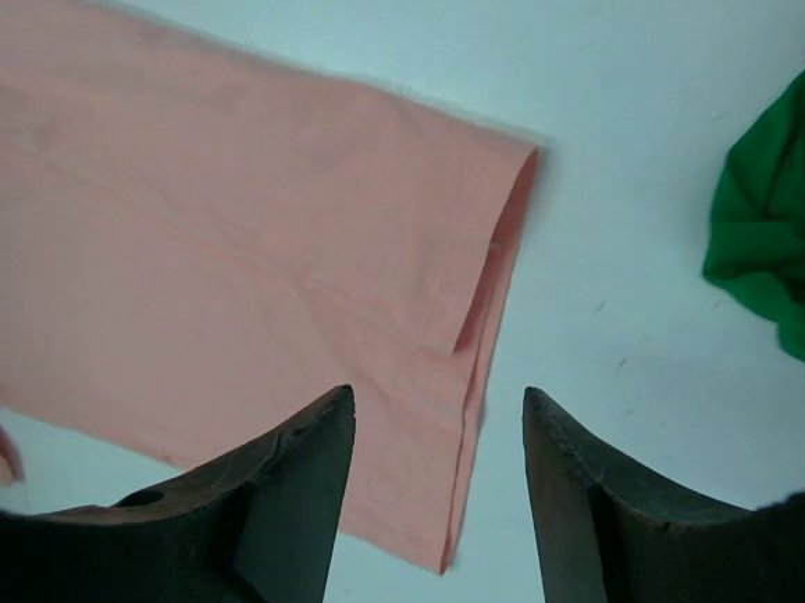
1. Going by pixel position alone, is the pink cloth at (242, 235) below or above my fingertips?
above
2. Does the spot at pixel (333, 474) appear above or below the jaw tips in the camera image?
below
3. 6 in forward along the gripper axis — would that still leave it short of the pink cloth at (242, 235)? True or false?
true
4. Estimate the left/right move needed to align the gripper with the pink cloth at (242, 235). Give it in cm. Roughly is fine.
left 14
